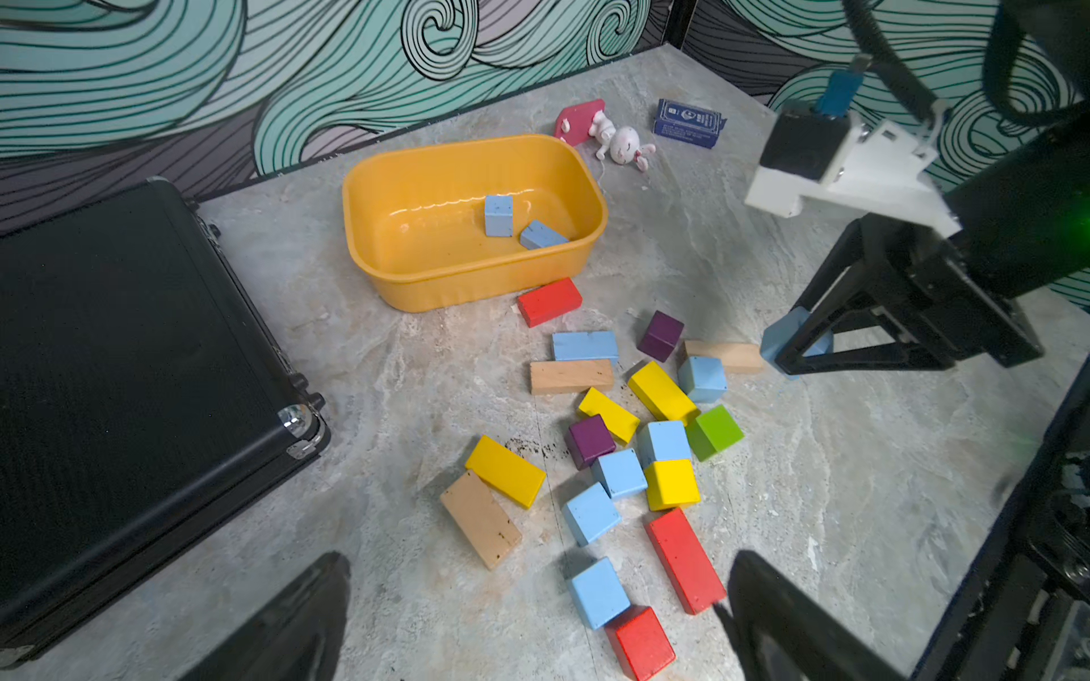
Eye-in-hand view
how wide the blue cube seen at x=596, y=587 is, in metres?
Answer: About 0.032 m.
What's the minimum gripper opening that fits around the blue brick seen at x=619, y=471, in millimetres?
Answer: About 34 mm.
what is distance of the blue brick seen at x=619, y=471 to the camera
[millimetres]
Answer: About 290 mm.
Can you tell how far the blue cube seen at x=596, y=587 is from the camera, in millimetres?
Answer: About 253 mm.
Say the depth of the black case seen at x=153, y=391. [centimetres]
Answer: About 25.9 cm.
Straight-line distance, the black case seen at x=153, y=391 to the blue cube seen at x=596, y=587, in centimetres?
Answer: About 32.3 cm.
